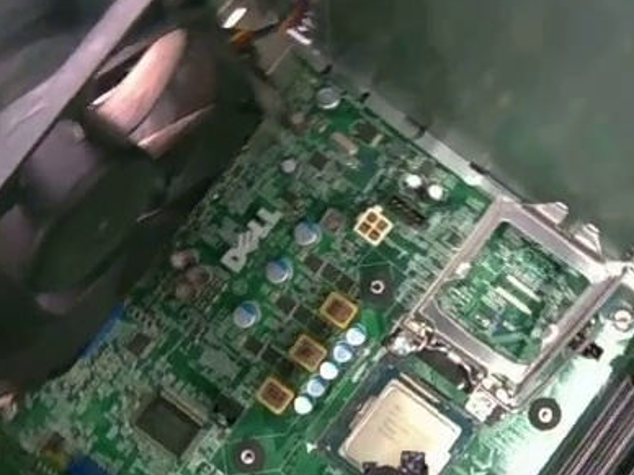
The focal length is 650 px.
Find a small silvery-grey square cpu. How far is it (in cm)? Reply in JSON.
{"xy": [401, 430], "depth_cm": 22.3}
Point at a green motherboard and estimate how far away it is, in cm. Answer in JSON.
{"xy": [231, 328], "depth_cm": 23.2}
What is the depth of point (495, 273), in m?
0.235
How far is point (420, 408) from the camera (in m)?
0.225
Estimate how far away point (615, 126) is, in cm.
14.2
